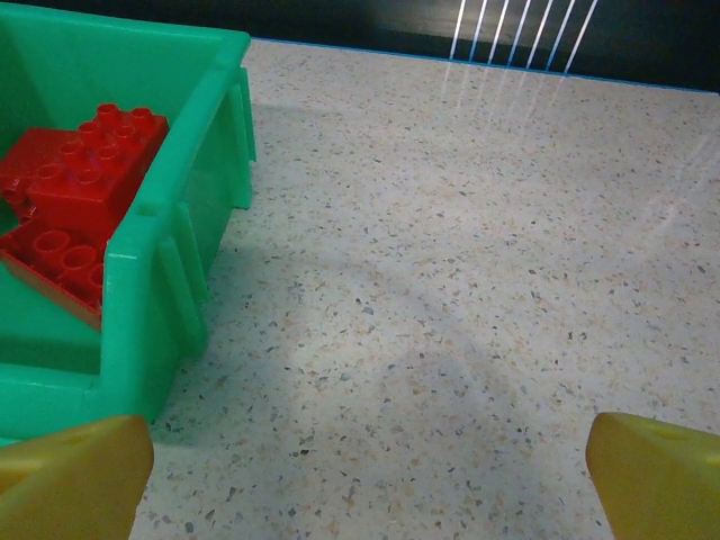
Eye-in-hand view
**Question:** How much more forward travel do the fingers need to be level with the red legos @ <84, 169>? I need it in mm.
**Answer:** 115 millimetres

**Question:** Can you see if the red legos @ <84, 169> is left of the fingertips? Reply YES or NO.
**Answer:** YES

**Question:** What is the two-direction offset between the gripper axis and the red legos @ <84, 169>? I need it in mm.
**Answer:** 118 millimetres left, 31 millimetres up

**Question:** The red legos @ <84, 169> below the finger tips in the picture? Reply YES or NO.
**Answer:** NO

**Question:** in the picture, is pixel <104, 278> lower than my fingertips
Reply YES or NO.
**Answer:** NO

